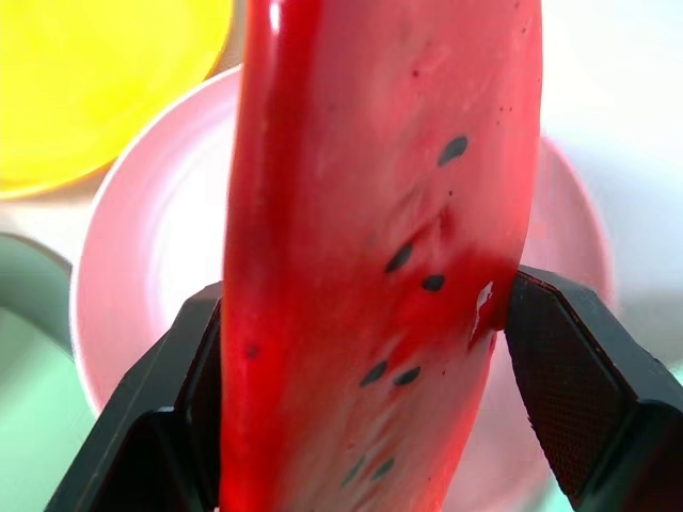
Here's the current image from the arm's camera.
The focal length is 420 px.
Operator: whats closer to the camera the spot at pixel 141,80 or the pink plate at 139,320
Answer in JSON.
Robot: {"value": "pink plate at 139,320"}
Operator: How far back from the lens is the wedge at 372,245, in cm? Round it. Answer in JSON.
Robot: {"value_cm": 6}
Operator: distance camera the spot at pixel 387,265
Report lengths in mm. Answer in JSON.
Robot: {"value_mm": 60}
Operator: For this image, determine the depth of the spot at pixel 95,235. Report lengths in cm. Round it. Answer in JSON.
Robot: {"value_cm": 17}
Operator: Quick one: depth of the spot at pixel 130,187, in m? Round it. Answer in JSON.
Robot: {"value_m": 0.18}
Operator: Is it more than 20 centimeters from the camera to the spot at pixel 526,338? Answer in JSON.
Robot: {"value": false}
